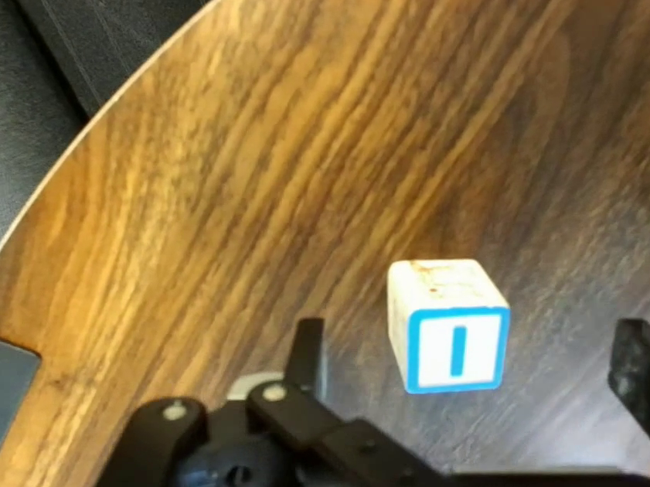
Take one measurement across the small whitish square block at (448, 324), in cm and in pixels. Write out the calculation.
Actual size ≈ 4.1 cm
Opposite edges: (447, 259), (450, 391)
Apparent size = sqrt((450 - 447)^2 + (391 - 259)^2) = 132 px
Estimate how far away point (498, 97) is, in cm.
15.9
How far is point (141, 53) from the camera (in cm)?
109.0
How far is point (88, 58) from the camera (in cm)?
108.8
